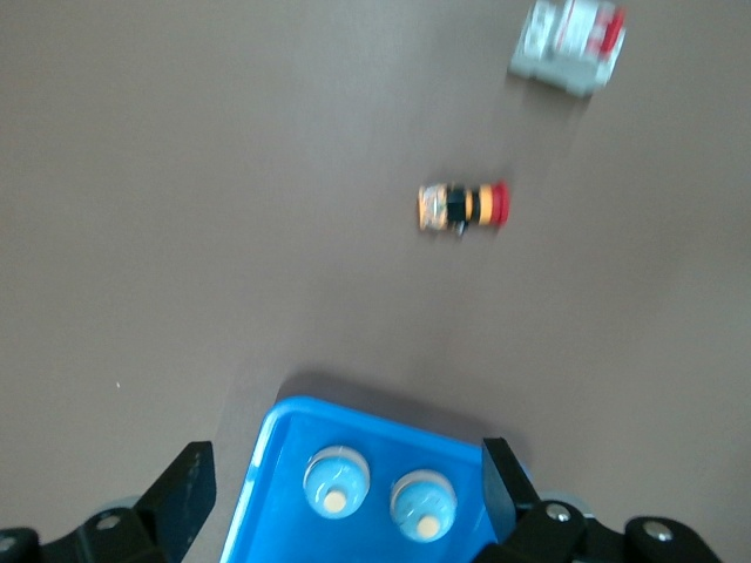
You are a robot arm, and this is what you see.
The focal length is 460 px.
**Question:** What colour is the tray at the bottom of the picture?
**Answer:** Bright blue

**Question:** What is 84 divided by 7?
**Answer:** It's 12

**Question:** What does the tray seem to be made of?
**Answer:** It looks like it is made of smooth, shiny plastic.

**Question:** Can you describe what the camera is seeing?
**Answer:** The camera looks down at a plain grey-brown surface, with black gripper fingers at the bottom left and bottom right. Between them is a tray holding two round, capped items that look like small bottles. Further up are a small striped object and, near the top right corner, a pale boxy object with a red part.

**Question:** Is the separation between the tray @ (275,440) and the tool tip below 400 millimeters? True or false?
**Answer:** true

